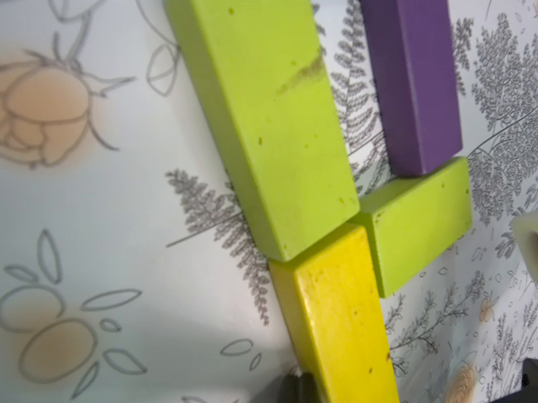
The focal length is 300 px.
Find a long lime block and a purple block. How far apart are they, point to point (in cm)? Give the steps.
Long lime block: at (264, 110), depth ≈ 6.6 cm
Purple block: at (410, 70), depth ≈ 9.4 cm
Difference across the image ≈ 4.9 cm
Depth difference = 9.4 − 6.6 = 2.8 cm
Straight-line distance = √(difference across the image² + depth difference²) = √(4.9² + 2.8²) = 5.6 cm
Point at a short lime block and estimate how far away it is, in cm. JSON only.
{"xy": [419, 224], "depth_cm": 10.5}
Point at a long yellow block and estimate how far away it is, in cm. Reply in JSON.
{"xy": [342, 347], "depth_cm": 8.9}
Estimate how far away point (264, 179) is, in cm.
6.8
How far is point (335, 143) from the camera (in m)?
0.078
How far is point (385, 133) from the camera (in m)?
0.110
